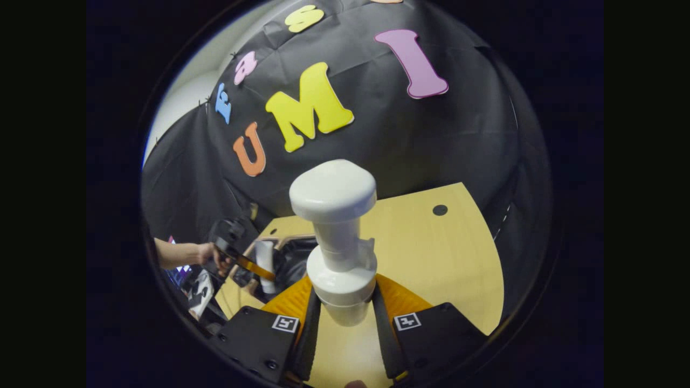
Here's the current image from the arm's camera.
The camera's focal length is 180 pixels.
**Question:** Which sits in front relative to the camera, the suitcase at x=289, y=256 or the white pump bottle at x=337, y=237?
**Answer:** The white pump bottle is closer to the camera.

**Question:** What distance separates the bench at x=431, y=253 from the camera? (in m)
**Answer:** Somewhere near 0.429 m.

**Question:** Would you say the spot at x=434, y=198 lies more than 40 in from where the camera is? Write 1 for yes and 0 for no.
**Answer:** 0

